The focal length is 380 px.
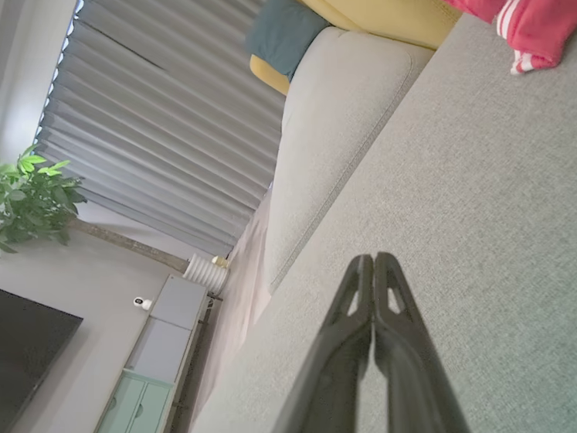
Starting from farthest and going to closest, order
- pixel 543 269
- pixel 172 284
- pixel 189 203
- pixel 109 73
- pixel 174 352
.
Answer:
pixel 189 203, pixel 109 73, pixel 172 284, pixel 174 352, pixel 543 269

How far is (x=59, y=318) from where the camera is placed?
9.695 feet

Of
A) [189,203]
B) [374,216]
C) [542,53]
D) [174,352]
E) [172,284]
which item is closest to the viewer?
[542,53]

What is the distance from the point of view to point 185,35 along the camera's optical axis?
11.988 feet

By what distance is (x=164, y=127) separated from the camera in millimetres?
4005

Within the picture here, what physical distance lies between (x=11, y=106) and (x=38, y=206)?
1.15m

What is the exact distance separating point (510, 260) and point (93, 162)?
14.719ft

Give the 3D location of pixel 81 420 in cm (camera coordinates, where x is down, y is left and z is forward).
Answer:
(122.4, 122.6, 247.4)

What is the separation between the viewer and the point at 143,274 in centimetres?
367.2

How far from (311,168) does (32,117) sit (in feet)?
13.27

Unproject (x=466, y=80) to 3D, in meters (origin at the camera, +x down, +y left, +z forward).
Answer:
(-0.105, -0.135, 0.275)

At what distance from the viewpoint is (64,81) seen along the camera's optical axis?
387.2 cm

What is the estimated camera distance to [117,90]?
152.73 inches

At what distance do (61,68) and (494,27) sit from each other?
14.084 feet

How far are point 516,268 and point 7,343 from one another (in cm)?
321.1

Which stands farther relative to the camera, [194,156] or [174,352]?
[194,156]

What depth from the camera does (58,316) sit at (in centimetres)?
296.2

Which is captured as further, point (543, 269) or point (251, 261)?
point (251, 261)

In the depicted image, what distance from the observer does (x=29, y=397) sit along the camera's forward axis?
245.1 centimetres

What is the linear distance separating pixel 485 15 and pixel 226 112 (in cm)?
383.8

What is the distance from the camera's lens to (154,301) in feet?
10.41

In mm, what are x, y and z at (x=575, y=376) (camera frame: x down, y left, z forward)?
(59, -104, 118)

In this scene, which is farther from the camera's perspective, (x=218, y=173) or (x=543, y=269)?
(x=218, y=173)
